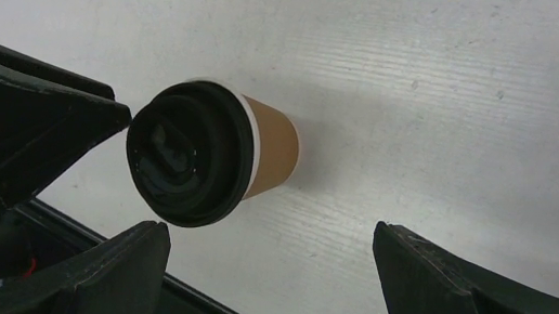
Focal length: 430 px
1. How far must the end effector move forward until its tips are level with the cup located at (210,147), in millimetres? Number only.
75
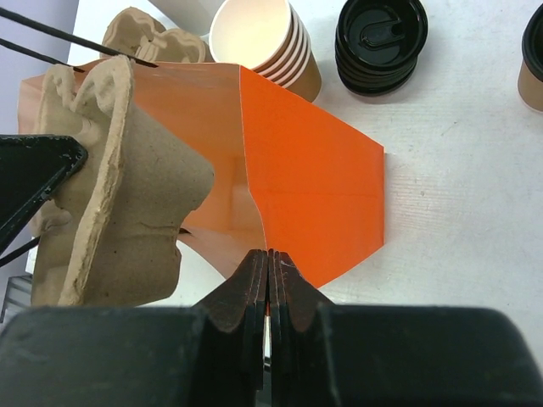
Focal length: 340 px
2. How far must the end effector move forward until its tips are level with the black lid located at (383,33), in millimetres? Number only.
278
